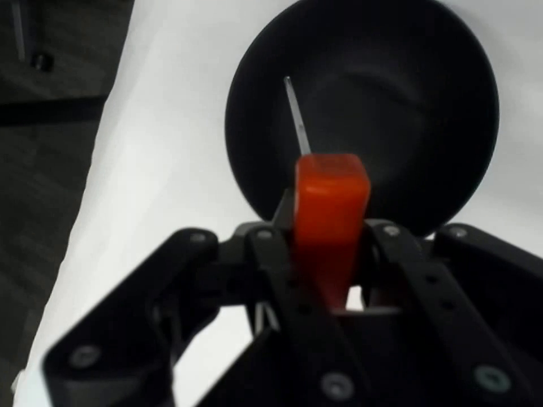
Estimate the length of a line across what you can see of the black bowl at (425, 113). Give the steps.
True span ≈ 17.9 cm
Edges: (228, 97), (498, 125)
Apparent span = sqrt((498 - 228)^2 + (125 - 97)^2) = 271 px
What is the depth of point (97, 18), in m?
1.408
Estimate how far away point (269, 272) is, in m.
0.102
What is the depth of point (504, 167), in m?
0.304
